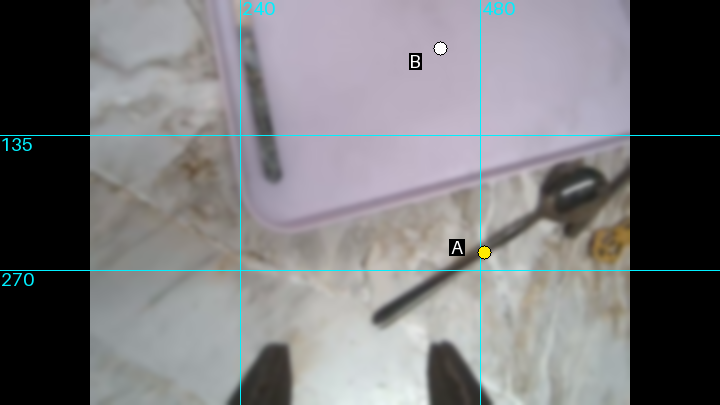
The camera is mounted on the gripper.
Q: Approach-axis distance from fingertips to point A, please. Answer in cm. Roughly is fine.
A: 14 cm
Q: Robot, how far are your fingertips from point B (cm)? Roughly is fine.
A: 25 cm
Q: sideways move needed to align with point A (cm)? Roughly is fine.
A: right: 9 cm
